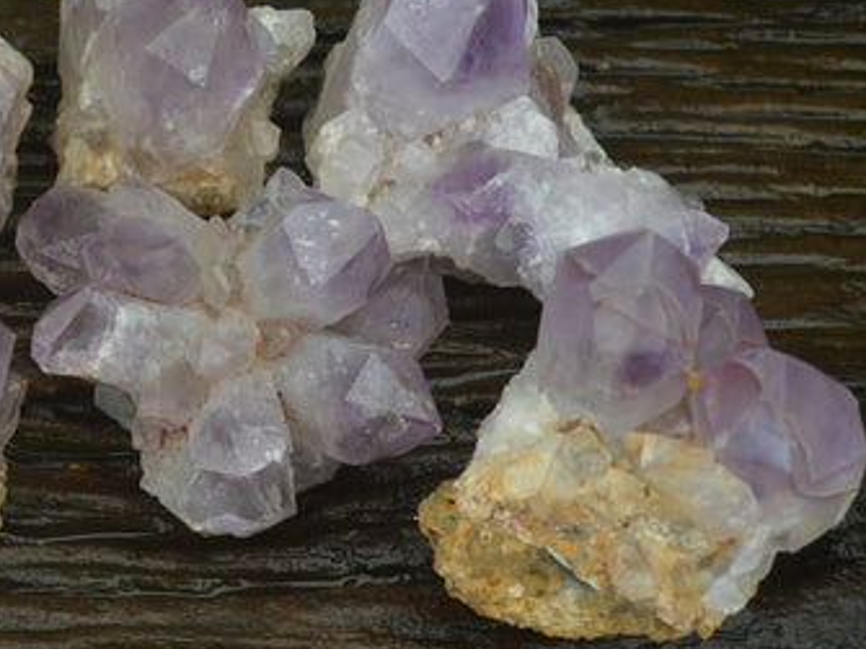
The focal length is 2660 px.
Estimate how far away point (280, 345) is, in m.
0.519
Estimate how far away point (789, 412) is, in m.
0.492
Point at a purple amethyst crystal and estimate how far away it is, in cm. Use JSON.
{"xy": [644, 458], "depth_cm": 49.7}
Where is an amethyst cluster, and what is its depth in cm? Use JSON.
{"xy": [476, 122], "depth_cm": 53.3}
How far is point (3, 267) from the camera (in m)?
0.545
